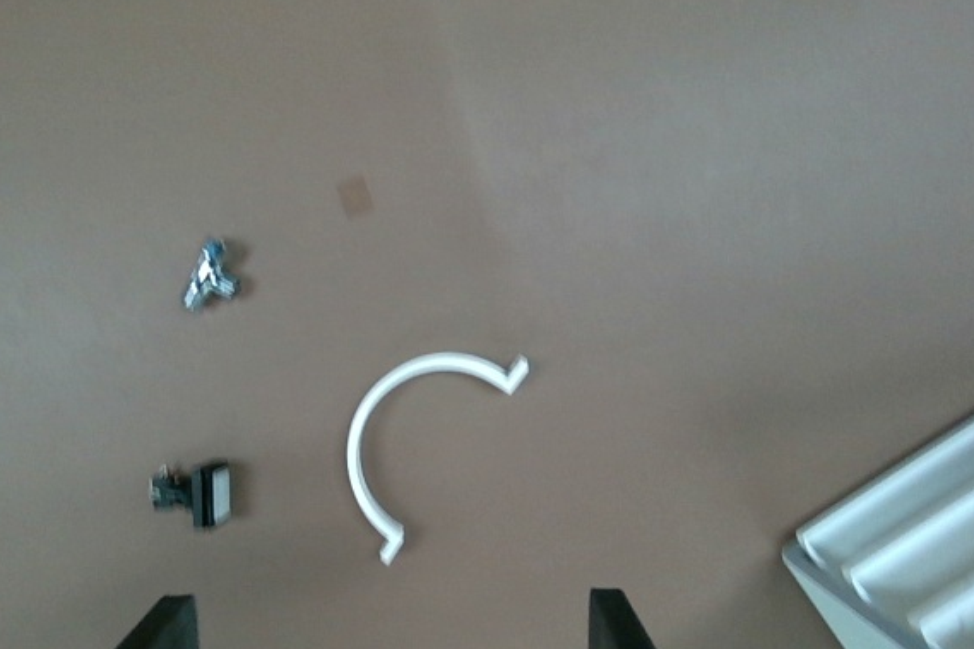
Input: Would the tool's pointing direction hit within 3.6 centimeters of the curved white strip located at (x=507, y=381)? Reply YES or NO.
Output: NO.
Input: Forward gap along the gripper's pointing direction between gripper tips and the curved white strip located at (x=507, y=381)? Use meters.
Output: Estimated 0.369 meters.
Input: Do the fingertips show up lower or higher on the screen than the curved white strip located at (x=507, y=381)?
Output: The fingertips are lower in the shot.
